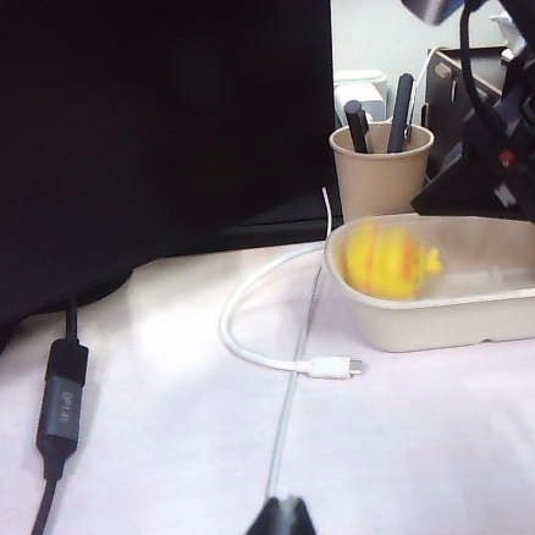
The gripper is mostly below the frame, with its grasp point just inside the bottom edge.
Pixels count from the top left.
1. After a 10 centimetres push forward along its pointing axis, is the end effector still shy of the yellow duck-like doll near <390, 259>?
yes
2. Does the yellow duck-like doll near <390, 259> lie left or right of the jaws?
Right, I think.
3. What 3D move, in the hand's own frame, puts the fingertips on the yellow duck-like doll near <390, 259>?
You'd move 3.8 centimetres right, 7.7 centimetres down and 26.5 centimetres forward.
